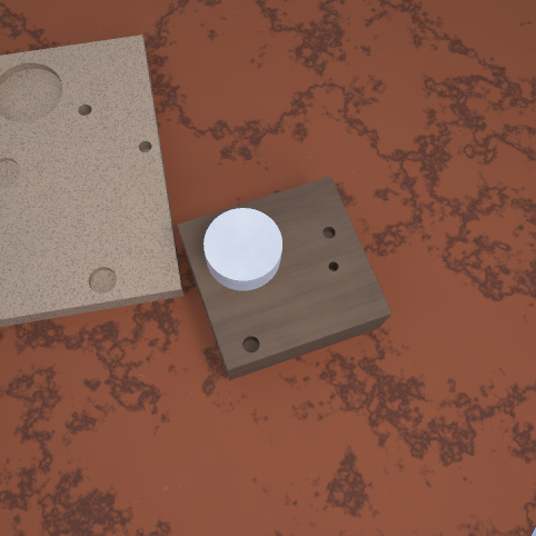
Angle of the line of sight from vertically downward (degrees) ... 21
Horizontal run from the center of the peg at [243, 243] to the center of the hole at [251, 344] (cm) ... 6
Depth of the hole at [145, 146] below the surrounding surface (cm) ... 1
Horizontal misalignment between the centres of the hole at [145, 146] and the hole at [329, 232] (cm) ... 15
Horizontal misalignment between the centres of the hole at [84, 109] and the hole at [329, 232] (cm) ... 20
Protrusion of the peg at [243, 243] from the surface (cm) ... 2
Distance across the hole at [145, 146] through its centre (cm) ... 1
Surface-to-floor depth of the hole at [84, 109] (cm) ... 1
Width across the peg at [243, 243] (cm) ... 5
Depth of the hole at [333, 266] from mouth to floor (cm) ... 1
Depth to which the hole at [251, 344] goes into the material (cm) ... 1
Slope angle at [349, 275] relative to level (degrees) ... 0
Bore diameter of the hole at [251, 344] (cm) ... 1
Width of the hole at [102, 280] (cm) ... 2
